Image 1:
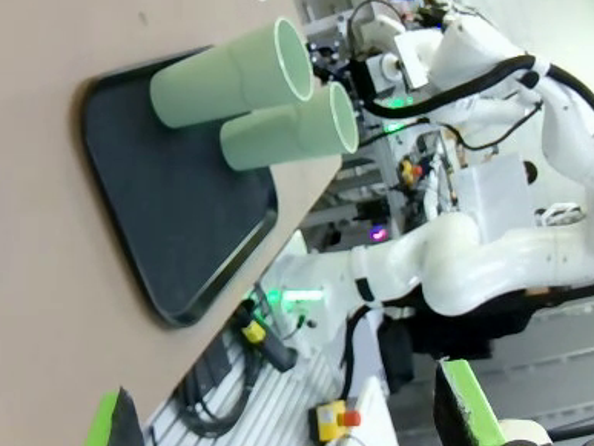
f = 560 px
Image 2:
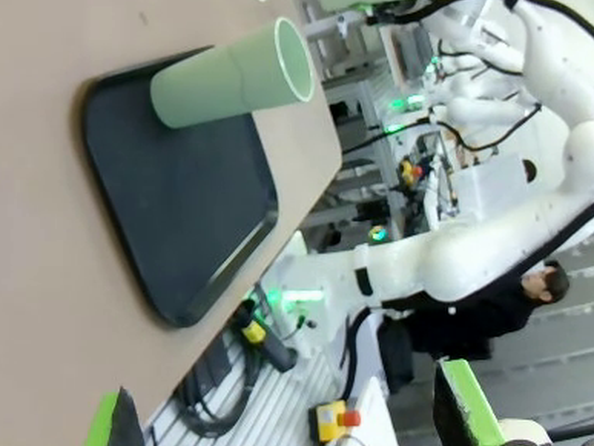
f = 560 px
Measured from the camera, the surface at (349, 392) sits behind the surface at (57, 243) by 799 mm.
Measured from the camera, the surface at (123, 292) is 487 mm away.
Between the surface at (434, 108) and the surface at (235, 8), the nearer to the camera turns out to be the surface at (235, 8).
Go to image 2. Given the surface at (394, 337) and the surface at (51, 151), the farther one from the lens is the surface at (394, 337).
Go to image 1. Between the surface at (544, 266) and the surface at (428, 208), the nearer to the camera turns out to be the surface at (544, 266).
